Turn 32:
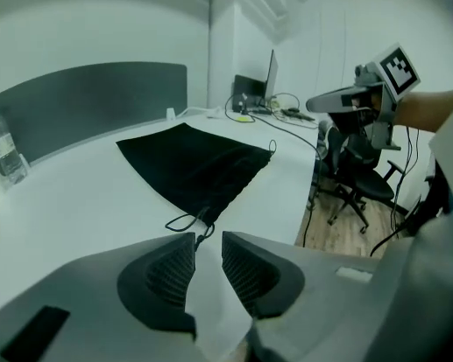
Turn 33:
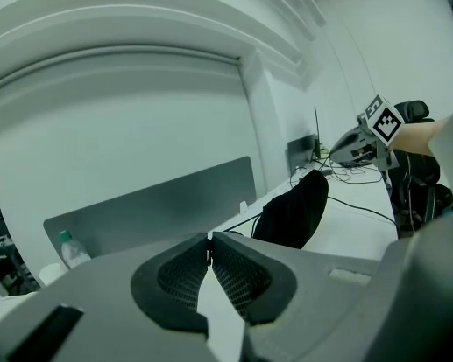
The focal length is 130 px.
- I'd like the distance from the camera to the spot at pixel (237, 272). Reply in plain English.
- The depth is 8.0 centimeters.
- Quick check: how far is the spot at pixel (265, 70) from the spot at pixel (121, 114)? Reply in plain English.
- Looks like 102.3 centimeters.
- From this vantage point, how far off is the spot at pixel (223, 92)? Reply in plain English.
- The spot at pixel (223, 92) sits about 81.3 centimeters away.
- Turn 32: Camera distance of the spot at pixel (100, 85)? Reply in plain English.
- About 24.5 centimeters from the camera.
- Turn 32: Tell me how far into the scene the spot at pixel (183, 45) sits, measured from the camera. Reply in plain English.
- Looks like 56.7 centimeters.
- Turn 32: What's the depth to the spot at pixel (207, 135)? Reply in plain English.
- 37.1 centimeters or so.
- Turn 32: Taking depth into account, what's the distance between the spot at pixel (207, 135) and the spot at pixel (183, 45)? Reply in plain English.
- Roughly 78.1 centimeters.
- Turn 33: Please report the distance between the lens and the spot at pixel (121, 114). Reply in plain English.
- Depth: 45.6 centimeters.
